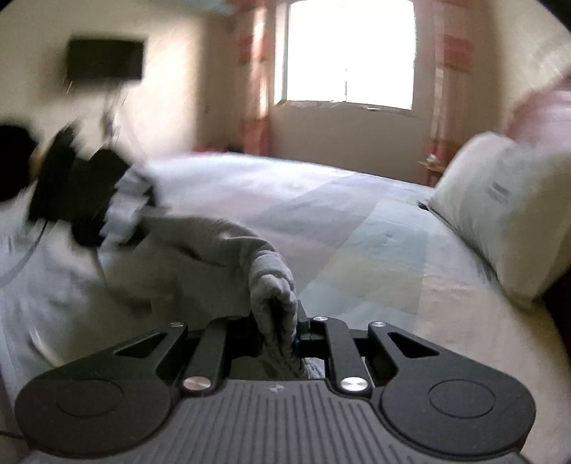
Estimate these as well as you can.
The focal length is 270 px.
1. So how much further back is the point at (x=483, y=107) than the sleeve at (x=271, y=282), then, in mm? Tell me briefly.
Just about 1356 millimeters.
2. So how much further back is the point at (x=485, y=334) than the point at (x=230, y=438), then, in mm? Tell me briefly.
Just about 238 millimeters.
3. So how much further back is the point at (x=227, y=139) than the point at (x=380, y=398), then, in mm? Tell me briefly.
Just about 2768 millimeters.
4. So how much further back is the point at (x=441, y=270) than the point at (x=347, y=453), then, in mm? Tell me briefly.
Just about 405 millimeters.
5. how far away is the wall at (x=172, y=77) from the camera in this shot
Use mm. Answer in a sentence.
That's 2033 millimeters.
